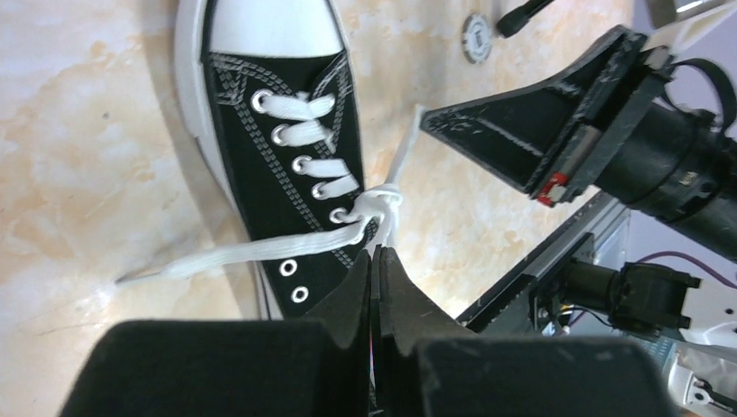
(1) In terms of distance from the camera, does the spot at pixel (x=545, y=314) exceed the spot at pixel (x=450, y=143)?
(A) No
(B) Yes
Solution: (B)
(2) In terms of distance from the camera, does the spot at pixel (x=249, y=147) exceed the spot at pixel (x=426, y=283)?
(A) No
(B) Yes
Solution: (A)
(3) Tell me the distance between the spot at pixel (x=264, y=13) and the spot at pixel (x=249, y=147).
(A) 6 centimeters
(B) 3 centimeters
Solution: (A)
